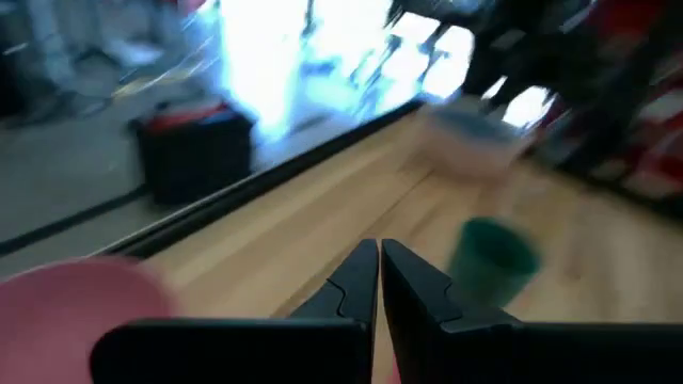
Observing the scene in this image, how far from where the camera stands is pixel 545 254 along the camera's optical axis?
47.6cm

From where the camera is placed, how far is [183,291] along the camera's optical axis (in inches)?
13.48

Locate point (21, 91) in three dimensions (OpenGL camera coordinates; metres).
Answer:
(-1.846, 0.600, -1.958)

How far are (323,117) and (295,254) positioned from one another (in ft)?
7.712

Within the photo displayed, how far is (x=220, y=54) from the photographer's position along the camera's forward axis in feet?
10.785

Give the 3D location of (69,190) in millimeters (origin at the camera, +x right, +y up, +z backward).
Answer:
(-1265, 26, -1574)

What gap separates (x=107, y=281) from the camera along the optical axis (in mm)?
264

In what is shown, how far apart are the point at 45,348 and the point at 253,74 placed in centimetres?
320.8

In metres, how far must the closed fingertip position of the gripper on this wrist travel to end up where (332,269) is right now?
0.293

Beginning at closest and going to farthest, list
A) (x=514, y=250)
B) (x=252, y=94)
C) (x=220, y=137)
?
(x=514, y=250), (x=220, y=137), (x=252, y=94)

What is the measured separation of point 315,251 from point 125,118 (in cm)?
224.6

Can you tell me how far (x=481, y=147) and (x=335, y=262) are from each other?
0.994 ft

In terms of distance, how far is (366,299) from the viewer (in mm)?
66

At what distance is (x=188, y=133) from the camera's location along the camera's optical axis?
1.446 m

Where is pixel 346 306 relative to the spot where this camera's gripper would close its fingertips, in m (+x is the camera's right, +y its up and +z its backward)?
(-0.010, -0.001, 0.047)

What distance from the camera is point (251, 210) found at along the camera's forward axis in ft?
1.482

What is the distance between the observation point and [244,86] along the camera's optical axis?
2.901 m

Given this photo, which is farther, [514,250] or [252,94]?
[252,94]

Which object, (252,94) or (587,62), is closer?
(587,62)

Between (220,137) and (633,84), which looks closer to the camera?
(633,84)

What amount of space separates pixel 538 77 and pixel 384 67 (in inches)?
123.85

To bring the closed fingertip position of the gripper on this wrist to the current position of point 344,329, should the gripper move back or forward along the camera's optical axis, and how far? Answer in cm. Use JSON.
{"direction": "back", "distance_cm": 7.5}

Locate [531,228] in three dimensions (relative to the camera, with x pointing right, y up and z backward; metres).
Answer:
(0.283, -0.050, -0.519)

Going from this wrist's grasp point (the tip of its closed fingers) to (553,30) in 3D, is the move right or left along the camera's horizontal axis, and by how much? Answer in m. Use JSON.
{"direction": "right", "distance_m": 0.211}

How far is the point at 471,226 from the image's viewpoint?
0.340 m

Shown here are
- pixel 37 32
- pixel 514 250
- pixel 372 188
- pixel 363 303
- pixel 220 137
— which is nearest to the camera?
pixel 363 303

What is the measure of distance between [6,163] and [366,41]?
2.977 metres
